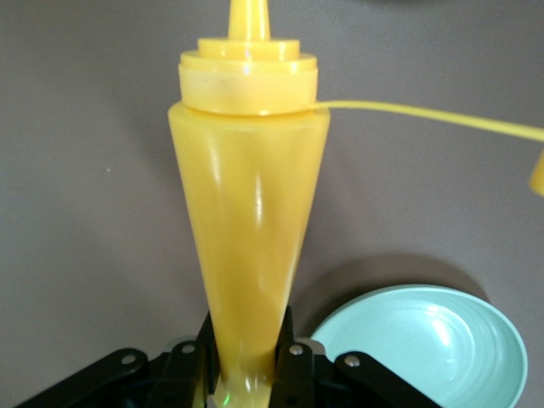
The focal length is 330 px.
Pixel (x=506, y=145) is 0 millimetres above the tabletop.
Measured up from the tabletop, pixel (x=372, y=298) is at 15 millimetres.
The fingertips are 121 millimetres off the tabletop.
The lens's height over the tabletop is 254 millimetres.
